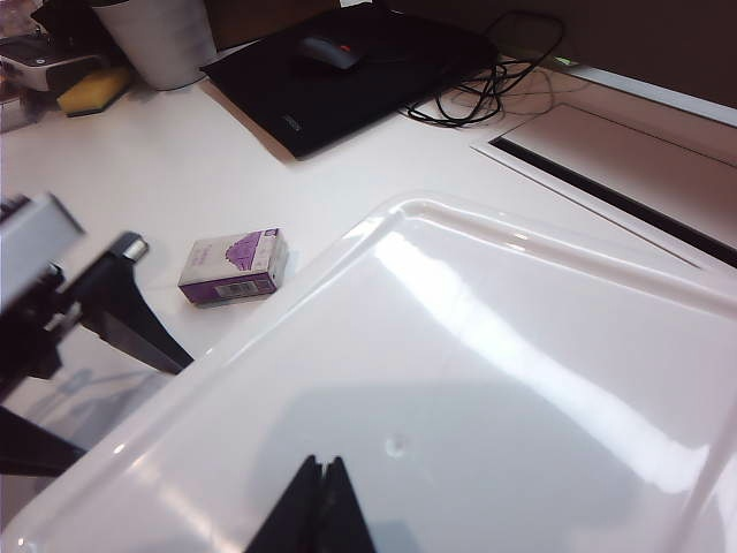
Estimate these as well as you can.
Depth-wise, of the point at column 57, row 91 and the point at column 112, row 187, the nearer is the point at column 112, row 187.
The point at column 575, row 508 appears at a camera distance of 9.9 in.
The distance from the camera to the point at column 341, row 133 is 22.2 in.
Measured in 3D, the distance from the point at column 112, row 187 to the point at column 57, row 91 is 13.6 in.
